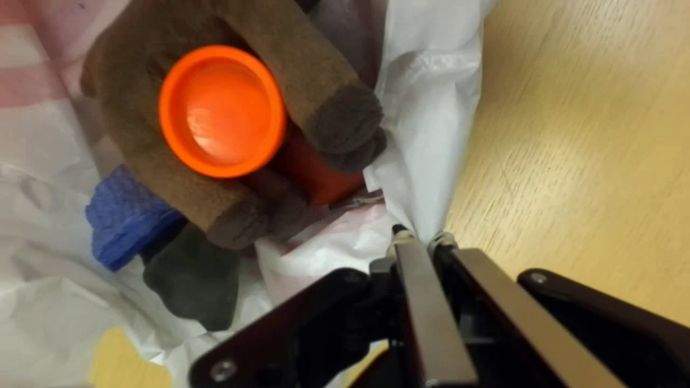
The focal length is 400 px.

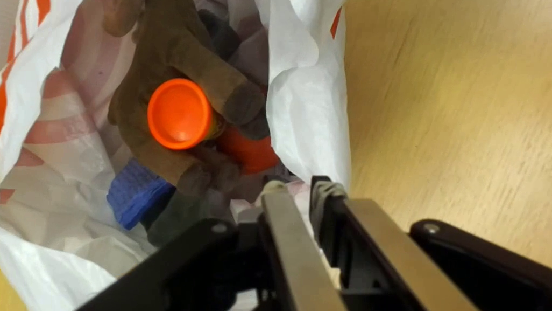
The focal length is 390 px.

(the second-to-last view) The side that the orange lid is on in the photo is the left.
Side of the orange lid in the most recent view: left.
